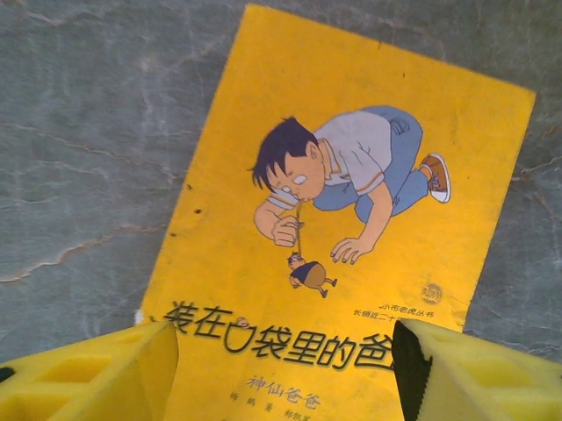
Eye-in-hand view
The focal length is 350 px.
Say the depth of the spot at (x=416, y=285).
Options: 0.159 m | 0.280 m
0.159 m
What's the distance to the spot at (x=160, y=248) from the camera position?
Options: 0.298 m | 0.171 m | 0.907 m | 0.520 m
0.171 m
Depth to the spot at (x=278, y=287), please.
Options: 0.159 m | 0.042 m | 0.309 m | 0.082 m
0.159 m
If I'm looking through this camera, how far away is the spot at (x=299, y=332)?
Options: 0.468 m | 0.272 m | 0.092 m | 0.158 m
0.158 m
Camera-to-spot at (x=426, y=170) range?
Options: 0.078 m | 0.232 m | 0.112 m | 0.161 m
0.161 m
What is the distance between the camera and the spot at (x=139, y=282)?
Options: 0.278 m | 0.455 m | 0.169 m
0.169 m
